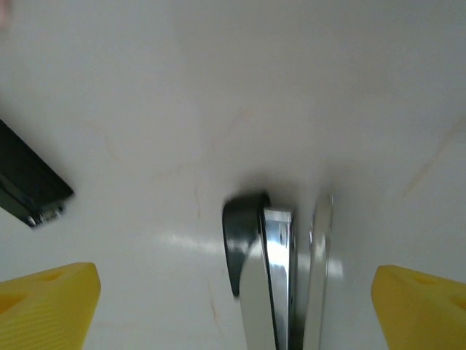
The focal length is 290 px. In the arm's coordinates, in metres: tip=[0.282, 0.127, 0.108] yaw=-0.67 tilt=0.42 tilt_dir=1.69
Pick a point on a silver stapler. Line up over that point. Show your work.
Silver stapler: at (271, 269)
Where the gripper would land: (274, 213)
Error right in the picture ≈ 0.000 m
Error up in the picture ≈ -0.033 m
Picture right, in the arm's axes = (cos(yaw), sin(yaw)) = (cos(-0.67), sin(-0.67)) = (0.784, -0.621)
Picture up, in the arm's axes = (-sin(yaw), cos(yaw)) = (0.621, 0.784)
Move = error right · picture right + error up · picture up = 0.000 · (0.784, -0.621) + (-0.033) · (0.621, 0.784) = (-0.020, -0.026) m
Target = tip + move = (0.282, 0.127) + (-0.020, -0.026) = (0.262, 0.101) m
Distance to move = √((-0.020)² + (-0.026)²) = 0.033 m
Already lined up (within 0.02 m)? 0.033 ≥ 0.02, so no
